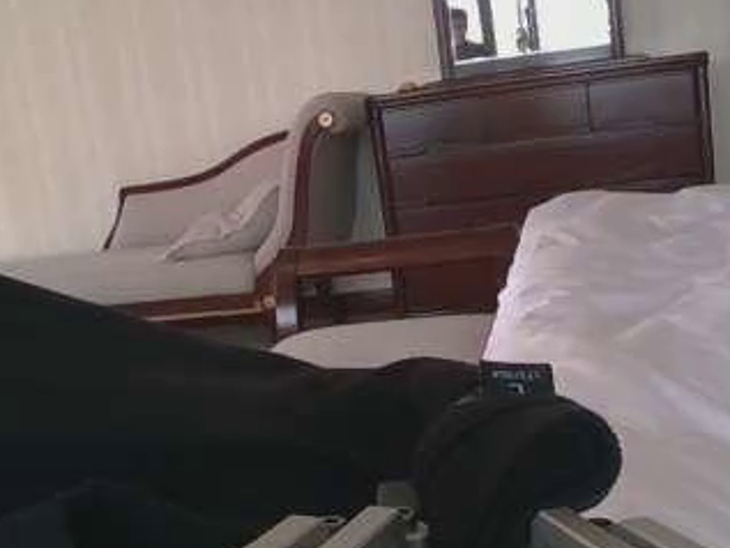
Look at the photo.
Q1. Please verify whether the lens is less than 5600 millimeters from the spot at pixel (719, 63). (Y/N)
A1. Y

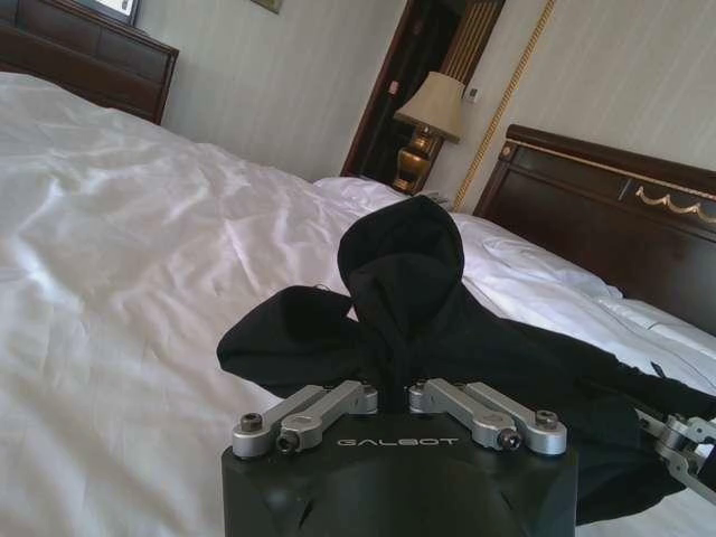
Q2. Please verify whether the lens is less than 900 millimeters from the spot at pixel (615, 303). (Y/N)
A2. N

